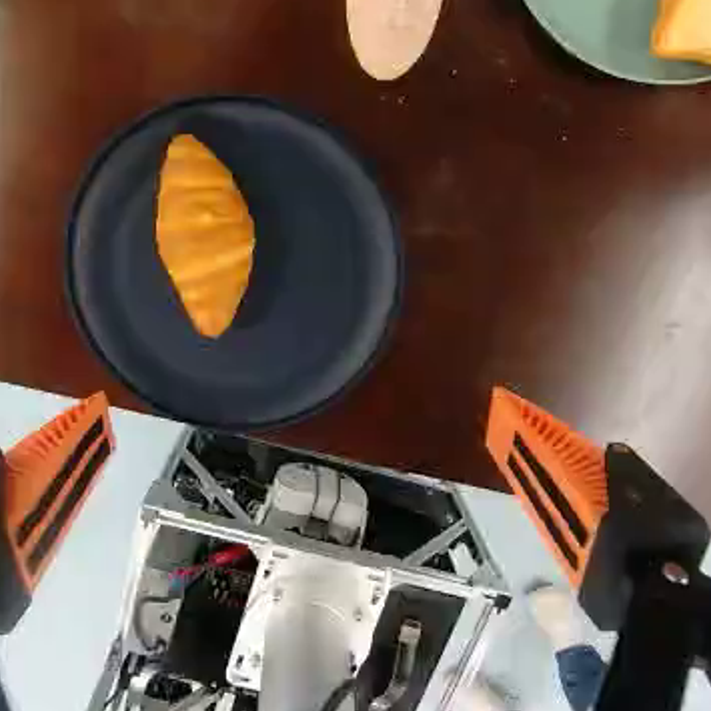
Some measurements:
check: width of the black plate at [323, 297] < 50 cm? (yes/no) Yes
Do you know how wide the croissant at [203, 215] is? Report lengths in cm. Number only. 6.6
What is the real-world size of the croissant at [203, 215] at its longest? Report lengths in cm. Number only. 13.4
